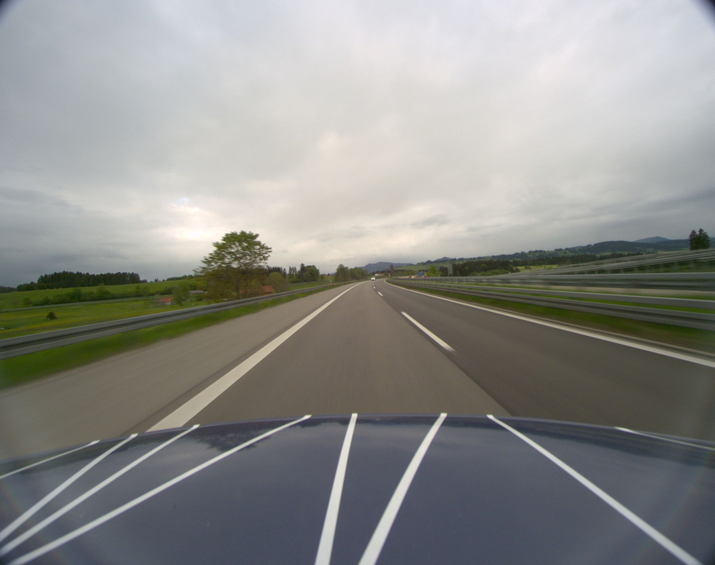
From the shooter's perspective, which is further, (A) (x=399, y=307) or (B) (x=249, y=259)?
(B) (x=249, y=259)

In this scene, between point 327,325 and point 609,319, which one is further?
point 327,325

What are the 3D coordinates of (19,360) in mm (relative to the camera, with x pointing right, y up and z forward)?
(-5508, -1271, 4236)

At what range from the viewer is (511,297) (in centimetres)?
1131

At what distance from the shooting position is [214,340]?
7588mm

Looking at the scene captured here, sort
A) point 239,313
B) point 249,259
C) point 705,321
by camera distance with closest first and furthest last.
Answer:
point 705,321 → point 239,313 → point 249,259

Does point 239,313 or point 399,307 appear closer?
point 239,313

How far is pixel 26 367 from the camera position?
490cm

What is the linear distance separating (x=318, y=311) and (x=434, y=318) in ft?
20.0

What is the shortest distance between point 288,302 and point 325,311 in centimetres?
670

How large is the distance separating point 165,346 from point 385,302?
12087 millimetres

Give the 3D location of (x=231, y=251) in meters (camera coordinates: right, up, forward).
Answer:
(-12.30, 3.00, 25.52)

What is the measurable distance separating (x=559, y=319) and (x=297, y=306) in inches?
515

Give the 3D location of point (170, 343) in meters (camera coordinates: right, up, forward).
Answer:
(-5.24, -1.70, 7.33)

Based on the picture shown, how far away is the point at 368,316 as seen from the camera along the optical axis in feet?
36.4

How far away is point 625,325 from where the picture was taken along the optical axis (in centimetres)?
667

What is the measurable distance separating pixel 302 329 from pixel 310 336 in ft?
4.26

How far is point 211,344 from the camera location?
7.06 metres

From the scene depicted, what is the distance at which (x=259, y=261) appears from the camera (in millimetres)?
28666

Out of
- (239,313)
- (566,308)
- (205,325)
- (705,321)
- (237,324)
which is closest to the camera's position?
(705,321)

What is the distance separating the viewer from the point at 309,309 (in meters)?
14.7

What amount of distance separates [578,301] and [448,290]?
37.8ft

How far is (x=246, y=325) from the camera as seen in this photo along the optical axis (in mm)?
10081
